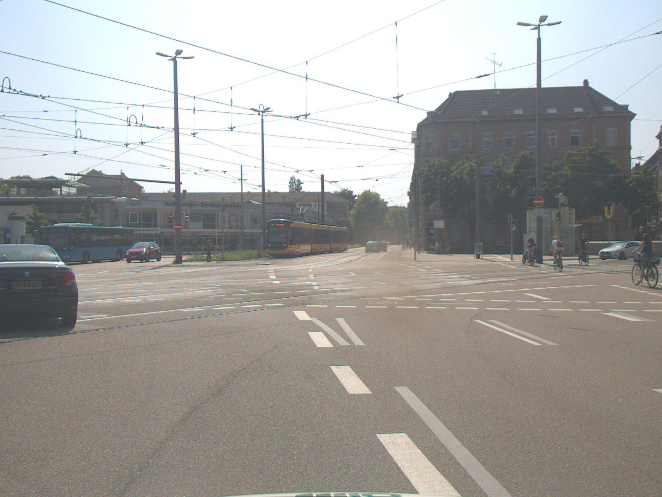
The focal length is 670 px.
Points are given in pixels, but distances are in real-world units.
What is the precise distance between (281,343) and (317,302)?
19.3 feet

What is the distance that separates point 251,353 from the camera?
9226mm

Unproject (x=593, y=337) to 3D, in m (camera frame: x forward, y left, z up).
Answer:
(11.15, -4.32, -1.40)

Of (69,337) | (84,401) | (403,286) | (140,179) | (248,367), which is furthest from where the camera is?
(140,179)

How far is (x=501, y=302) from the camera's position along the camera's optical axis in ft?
54.5

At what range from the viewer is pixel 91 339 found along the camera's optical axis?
10144 millimetres

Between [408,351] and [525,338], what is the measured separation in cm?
237

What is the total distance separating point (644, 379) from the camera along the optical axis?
26.2ft

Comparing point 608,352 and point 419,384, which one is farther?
point 608,352

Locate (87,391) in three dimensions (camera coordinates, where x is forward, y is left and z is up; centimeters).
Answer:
(683, 251, -140)

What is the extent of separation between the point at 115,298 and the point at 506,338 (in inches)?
430

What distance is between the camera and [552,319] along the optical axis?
1348 cm

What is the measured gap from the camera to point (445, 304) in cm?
1611

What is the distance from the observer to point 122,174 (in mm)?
46489

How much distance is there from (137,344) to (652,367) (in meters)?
7.03

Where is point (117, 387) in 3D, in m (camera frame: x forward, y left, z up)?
(7.07, 2.28, -1.41)

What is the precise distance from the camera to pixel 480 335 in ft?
36.8

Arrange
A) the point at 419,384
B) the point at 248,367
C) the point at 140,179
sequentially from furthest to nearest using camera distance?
the point at 140,179, the point at 248,367, the point at 419,384

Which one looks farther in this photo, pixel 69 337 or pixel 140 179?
pixel 140 179

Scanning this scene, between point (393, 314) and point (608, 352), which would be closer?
point (608, 352)

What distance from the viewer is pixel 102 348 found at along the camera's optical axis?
30.7 ft

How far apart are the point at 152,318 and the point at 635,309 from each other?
10.8 m

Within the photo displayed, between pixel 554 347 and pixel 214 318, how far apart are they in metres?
6.20
